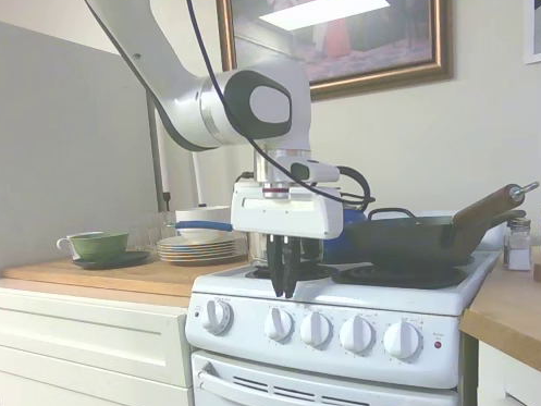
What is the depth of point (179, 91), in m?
0.582
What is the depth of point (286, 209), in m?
0.636
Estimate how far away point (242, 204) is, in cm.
69.0
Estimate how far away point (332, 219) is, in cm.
59.8
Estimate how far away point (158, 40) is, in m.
0.554
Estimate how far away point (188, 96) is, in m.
0.566
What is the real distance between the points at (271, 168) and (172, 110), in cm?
15.2
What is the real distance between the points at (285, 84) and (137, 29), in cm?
19.1
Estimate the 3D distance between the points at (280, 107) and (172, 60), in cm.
16.1
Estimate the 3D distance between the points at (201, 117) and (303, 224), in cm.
19.6
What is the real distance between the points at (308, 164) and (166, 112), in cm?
20.7
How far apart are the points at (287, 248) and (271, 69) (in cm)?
25.3
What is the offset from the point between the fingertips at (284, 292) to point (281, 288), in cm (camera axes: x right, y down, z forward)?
-0.4, -0.6, -1.2
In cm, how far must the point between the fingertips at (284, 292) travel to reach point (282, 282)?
2.2
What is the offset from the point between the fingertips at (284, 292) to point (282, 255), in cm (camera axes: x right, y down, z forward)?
-0.1, -5.9, -2.0
